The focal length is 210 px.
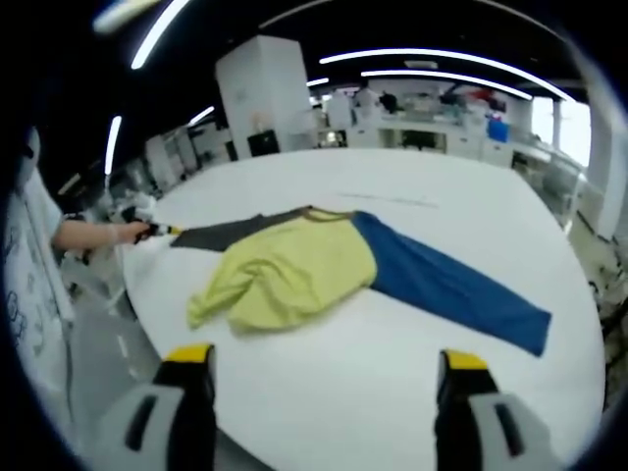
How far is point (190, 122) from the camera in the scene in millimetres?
3773

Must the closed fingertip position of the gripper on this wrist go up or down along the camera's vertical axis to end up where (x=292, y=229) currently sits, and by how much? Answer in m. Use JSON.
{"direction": "up", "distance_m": 0.108}

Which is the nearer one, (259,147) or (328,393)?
(328,393)

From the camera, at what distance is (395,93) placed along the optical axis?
166.87 inches

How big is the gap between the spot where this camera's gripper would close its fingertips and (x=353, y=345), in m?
0.126

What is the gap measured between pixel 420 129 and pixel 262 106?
2104 millimetres

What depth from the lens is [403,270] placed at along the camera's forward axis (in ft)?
1.022

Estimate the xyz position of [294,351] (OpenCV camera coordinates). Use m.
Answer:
(-0.036, 0.127, 0.241)

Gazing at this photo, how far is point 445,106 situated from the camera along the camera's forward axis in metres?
3.860

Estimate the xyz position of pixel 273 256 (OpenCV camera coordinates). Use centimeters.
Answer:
(-9.4, 0.7, 37.8)

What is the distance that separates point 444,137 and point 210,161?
529.8cm

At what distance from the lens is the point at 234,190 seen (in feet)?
2.694

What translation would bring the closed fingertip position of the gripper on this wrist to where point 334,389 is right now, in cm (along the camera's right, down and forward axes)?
(0.1, 9.8, 6.8)

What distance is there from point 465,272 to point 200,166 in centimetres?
606.6

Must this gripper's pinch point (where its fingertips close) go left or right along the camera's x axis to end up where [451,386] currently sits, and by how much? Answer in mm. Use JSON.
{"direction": "right", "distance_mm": 46}

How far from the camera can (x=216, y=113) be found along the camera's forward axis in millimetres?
2522

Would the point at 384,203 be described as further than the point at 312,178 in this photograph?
No

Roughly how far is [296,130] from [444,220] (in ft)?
9.484

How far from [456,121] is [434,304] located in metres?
6.326

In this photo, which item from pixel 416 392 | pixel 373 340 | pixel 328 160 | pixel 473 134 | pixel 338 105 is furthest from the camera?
pixel 338 105

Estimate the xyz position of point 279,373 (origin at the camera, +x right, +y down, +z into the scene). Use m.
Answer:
(-0.054, 0.149, 0.219)

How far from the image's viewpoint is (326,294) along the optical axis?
282 millimetres

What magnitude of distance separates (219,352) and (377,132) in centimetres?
245.6

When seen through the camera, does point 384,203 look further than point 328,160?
No

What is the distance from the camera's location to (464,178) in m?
0.583

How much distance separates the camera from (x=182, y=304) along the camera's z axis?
333 millimetres

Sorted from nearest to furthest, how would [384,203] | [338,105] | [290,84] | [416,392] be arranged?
1. [416,392]
2. [384,203]
3. [338,105]
4. [290,84]
